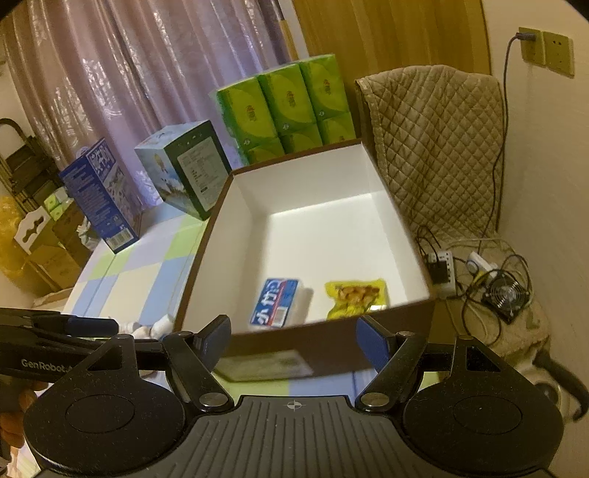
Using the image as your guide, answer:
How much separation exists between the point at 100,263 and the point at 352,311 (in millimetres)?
709

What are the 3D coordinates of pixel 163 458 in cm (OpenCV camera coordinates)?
(-2.4, 3.8, 3.7)

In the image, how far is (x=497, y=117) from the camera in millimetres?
526

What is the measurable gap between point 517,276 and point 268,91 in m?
0.81

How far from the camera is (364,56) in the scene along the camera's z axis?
512 mm

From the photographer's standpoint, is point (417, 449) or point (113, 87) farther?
point (113, 87)

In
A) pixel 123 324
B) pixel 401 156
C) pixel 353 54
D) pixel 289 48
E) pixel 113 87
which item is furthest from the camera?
pixel 113 87

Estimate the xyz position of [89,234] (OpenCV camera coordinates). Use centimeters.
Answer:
(-102.1, -10.1, 110.5)

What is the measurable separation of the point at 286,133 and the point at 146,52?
1.28 meters

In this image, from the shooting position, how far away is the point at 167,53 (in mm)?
1075

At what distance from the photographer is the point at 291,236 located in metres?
0.49

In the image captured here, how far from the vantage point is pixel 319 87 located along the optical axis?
0.47m

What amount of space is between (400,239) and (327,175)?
23.2cm

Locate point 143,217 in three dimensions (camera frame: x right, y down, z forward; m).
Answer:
(-0.468, -0.116, 0.763)

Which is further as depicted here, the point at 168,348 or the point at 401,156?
the point at 401,156

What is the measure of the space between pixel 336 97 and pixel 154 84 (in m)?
1.26

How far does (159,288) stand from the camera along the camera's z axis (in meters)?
0.50

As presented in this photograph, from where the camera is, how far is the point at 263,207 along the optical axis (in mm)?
543

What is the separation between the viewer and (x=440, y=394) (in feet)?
0.18

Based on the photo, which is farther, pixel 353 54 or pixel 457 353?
pixel 353 54

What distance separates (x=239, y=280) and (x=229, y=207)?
0.407 ft

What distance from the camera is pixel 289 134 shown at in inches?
20.30

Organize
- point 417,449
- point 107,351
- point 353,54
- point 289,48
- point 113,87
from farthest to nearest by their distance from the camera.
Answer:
1. point 113,87
2. point 289,48
3. point 353,54
4. point 107,351
5. point 417,449
